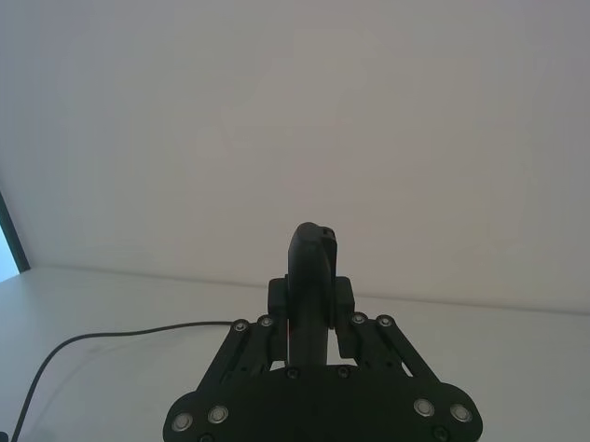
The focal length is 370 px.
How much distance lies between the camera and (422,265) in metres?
0.507

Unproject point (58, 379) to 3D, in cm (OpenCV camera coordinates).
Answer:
(-27.3, 18.4, 41.8)

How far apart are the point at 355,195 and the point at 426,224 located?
0.100 m

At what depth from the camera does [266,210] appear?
55.2cm

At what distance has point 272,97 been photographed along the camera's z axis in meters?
0.482

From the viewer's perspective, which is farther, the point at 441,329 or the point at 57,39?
the point at 57,39

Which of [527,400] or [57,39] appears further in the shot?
[57,39]

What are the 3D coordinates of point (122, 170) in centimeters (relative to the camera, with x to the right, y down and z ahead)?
(-29.0, -8.5, 61.4)

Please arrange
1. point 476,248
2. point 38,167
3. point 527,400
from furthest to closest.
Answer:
1. point 38,167
2. point 476,248
3. point 527,400

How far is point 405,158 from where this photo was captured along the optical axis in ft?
1.496

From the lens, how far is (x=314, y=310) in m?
0.156

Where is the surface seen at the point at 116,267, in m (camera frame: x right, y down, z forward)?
(-0.348, 0.090, 0.712)

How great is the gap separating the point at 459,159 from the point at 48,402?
1.746ft

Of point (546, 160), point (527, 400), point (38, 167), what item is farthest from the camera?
point (38, 167)

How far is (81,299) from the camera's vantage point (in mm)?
600

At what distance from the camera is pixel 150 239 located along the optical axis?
0.654m

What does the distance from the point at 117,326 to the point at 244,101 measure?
0.362 metres

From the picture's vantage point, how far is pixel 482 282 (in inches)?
19.30

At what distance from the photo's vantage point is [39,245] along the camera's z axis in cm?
76.0

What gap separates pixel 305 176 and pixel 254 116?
107 millimetres

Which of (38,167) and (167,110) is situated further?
(38,167)

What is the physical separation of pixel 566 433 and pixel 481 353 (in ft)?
0.346

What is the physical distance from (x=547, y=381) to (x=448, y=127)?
0.945 feet
